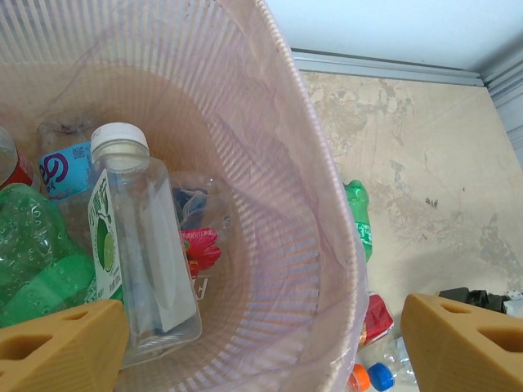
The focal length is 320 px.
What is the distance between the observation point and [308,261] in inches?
6.08

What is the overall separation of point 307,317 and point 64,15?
8.53 inches

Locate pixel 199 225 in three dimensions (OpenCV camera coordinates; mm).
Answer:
(-40, 22, 221)

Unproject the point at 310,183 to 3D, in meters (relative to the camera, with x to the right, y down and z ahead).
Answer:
(0.025, -0.005, 0.152)

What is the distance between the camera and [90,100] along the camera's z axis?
10.16 inches

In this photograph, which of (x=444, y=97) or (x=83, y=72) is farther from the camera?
(x=444, y=97)

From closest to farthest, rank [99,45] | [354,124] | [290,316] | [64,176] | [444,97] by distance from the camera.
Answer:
[290,316] → [99,45] → [64,176] → [354,124] → [444,97]

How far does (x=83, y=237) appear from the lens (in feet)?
0.80

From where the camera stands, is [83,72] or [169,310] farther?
[83,72]

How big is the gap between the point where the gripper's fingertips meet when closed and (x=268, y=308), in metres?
0.09

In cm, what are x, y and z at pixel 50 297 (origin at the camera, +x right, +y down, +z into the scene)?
(-11.4, 5.7, 17.4)

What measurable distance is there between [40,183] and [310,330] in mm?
243

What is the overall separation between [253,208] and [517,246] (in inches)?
26.71

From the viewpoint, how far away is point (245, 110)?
19.4 centimetres

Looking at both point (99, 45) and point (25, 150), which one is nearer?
point (99, 45)

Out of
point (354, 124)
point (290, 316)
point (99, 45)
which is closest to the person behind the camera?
point (290, 316)

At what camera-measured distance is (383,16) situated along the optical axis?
0.62 metres

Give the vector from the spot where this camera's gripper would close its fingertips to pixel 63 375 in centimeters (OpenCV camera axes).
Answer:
(-4.2, 0.4, -2.7)

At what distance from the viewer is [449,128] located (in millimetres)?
675

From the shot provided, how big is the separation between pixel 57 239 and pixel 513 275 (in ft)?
2.45

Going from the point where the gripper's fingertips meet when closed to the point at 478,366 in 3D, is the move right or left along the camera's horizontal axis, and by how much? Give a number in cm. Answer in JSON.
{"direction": "right", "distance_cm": 4.3}

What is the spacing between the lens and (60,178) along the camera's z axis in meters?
0.24

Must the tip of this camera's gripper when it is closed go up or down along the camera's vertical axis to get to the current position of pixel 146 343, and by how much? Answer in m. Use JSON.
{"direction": "down", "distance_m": 0.043}

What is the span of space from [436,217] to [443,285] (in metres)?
0.12

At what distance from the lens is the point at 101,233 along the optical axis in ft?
0.66

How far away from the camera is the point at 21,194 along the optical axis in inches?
7.10

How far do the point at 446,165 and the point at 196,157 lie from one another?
558 mm
